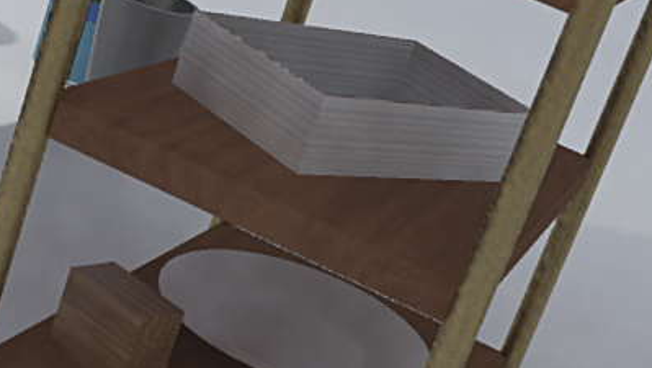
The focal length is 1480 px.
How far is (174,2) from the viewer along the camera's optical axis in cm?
101.8

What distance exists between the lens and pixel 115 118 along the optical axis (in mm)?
618

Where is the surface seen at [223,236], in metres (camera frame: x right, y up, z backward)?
(-0.062, -0.032, -0.899)

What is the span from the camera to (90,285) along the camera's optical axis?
682 mm

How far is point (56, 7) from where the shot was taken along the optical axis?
599mm

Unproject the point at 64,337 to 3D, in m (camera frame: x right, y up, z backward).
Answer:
(-0.122, -0.071, -0.694)

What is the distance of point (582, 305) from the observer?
105.8cm

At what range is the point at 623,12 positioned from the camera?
8.232 feet

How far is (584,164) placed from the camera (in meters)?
0.82

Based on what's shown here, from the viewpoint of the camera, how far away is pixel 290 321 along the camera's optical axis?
80.6 centimetres

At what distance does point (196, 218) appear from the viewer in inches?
37.76

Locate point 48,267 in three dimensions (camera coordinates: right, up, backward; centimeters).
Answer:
(-15.2, -4.6, -81.7)
